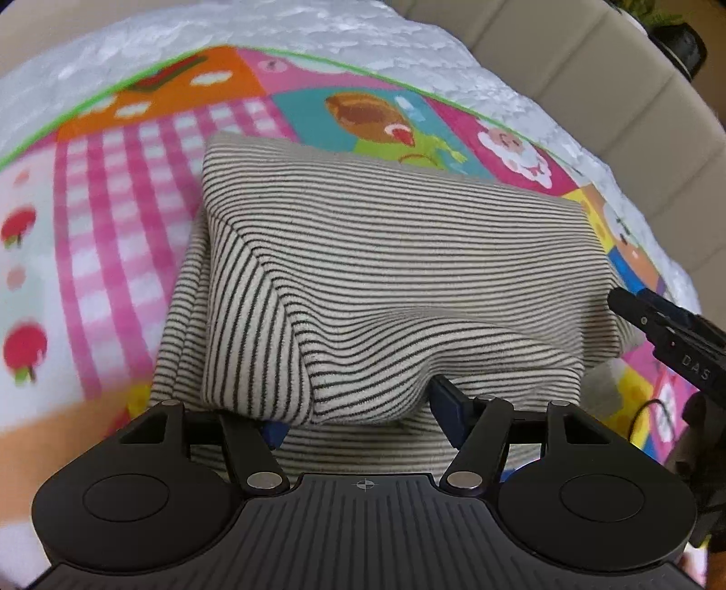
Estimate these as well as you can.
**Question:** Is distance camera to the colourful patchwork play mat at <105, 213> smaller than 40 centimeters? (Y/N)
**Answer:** Y.

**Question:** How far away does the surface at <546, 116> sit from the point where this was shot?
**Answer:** Approx. 56.8 centimeters.

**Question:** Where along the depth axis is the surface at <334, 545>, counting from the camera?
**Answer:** Approx. 4.5 centimeters.

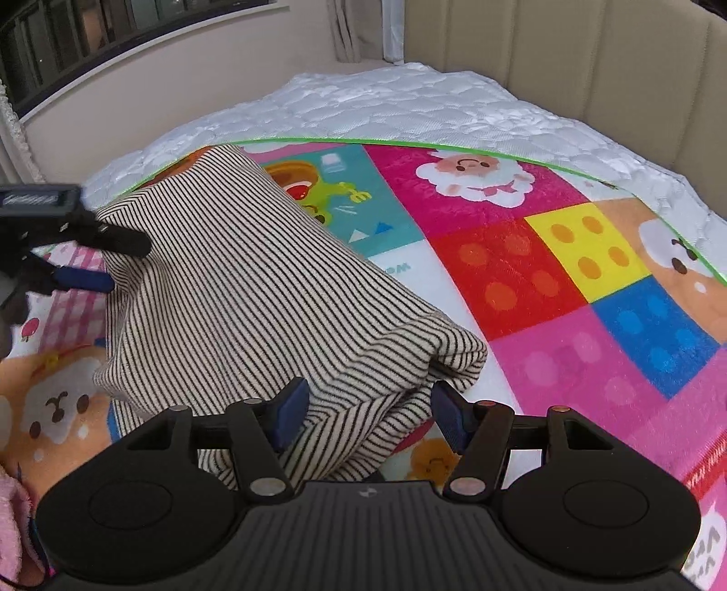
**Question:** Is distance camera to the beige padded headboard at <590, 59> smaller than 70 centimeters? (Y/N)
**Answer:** Y.

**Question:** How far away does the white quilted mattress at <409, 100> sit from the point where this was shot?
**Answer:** Approx. 50.6 centimeters.

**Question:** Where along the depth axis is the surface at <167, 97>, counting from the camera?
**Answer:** Approx. 107.4 centimeters.

